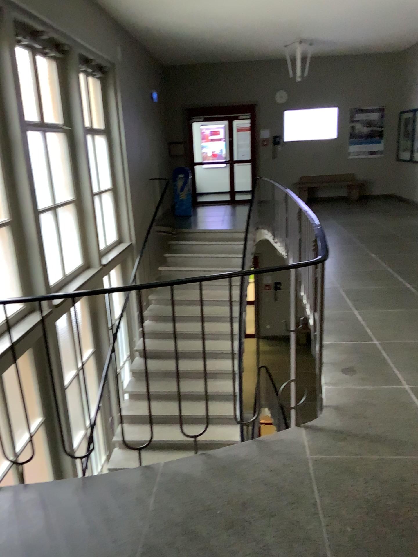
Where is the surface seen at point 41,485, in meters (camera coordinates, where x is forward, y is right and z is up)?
(2.13, -0.77, -0.98)

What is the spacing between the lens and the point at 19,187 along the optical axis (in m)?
4.25

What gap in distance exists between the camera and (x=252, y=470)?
2.18m

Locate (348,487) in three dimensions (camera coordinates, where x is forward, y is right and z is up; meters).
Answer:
(2.04, 0.62, -0.95)

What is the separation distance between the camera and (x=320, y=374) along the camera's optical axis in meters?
3.06

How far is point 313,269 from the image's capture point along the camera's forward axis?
345 centimetres

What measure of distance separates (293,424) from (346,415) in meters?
0.32

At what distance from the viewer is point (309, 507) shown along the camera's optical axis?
1944mm

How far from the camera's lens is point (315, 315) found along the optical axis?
342 cm

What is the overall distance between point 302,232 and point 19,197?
2.64m

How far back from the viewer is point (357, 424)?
98.2 inches

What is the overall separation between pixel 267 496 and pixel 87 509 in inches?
30.8

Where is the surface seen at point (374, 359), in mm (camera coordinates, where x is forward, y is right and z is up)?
(3246, 1172, -611)

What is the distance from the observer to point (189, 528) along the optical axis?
186 cm

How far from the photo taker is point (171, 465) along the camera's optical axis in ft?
7.32

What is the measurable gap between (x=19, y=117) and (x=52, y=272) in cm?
151
